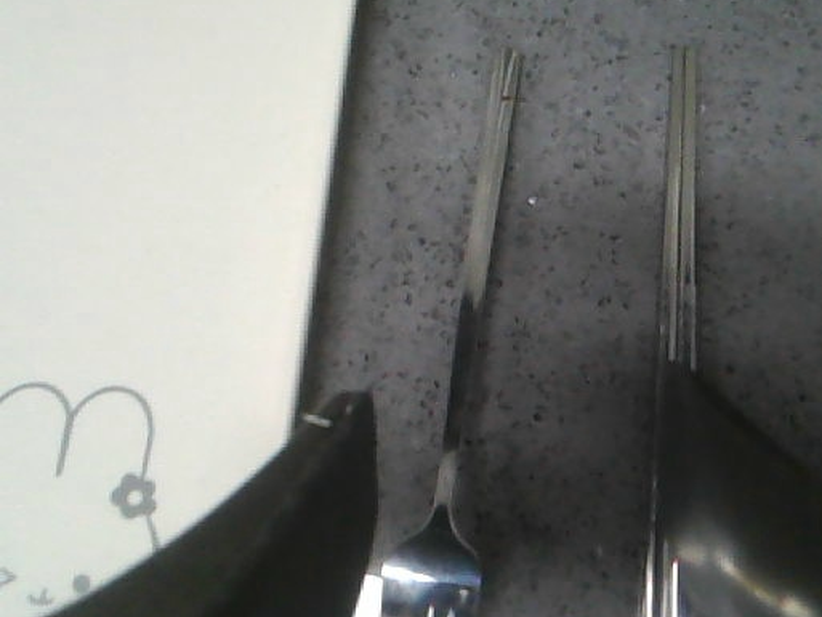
forward TCP travel left to the fork at (433, 572):
60 millimeters
sideways and up-down fingertip shift to the fork at (433, 572):
22 millimeters to the left / 81 millimeters down
